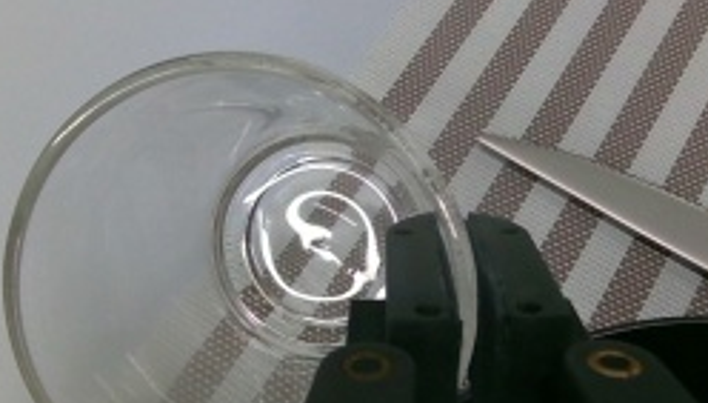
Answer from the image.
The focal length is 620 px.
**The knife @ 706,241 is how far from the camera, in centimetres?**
17.7 centimetres

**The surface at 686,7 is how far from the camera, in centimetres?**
21.1 centimetres

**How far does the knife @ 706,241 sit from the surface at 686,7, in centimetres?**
8.7 centimetres

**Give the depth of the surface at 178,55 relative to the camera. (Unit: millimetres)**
221 millimetres

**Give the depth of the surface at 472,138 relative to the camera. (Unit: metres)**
0.200 metres

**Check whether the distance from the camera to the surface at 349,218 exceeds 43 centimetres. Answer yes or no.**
no

